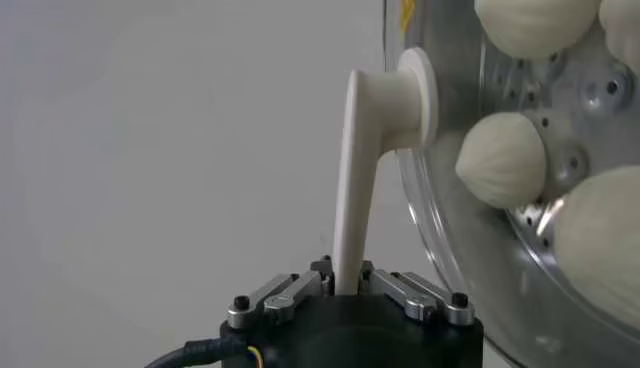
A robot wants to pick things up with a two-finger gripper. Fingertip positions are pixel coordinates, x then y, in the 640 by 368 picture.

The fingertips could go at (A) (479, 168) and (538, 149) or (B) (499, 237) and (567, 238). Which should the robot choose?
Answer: A

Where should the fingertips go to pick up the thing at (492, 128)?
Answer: [[492, 108], [500, 212]]

